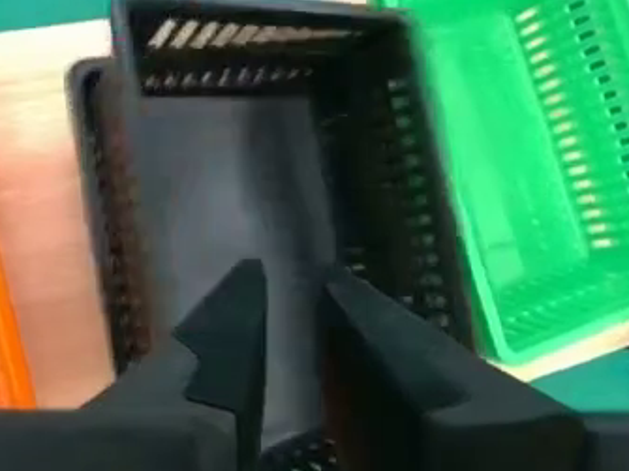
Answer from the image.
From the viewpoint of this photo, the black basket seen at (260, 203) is 25.6 centimetres away.
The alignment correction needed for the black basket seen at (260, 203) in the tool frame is 0.1 centimetres to the left and 3.7 centimetres down.
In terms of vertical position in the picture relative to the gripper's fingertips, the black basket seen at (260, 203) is further up.
